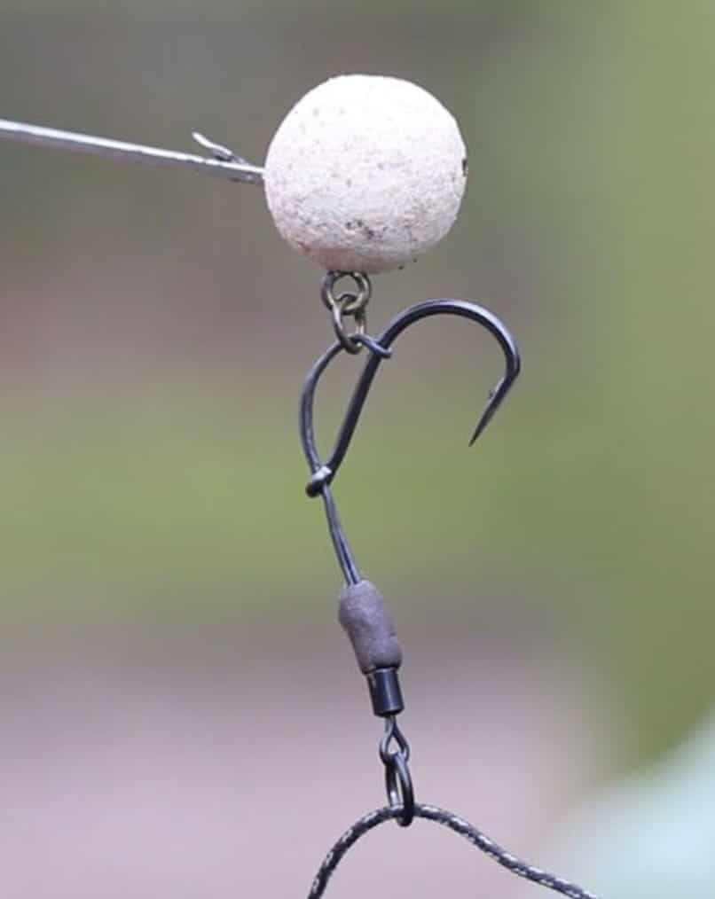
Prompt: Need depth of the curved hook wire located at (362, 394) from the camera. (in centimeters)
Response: I'd say 13.6 centimeters.

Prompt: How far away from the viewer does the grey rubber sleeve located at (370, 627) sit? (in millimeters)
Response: Somewhere near 135 millimeters.

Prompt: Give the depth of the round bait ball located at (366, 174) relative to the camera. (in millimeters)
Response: That's 130 millimeters.

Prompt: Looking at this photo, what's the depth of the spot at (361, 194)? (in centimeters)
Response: About 13.0 centimeters from the camera.

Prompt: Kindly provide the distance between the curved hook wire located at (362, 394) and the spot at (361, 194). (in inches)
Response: Looks like 0.6 inches.

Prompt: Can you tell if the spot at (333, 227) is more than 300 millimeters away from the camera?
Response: No.

